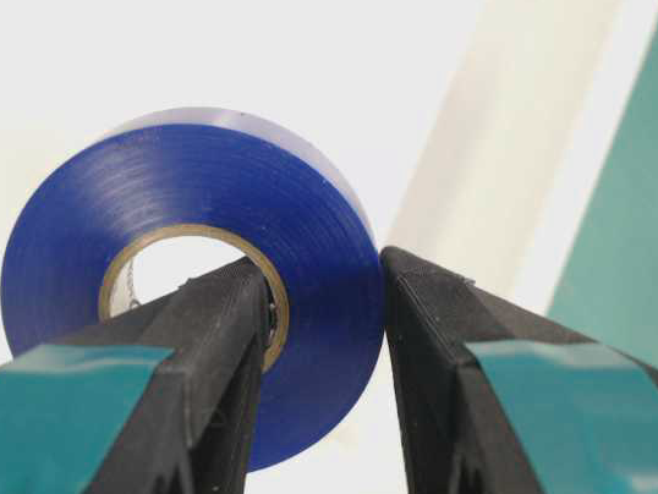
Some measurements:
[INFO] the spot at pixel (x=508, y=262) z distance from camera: 21 centimeters
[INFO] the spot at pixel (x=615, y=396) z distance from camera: 9 centimeters
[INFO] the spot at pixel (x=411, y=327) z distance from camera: 13 centimeters
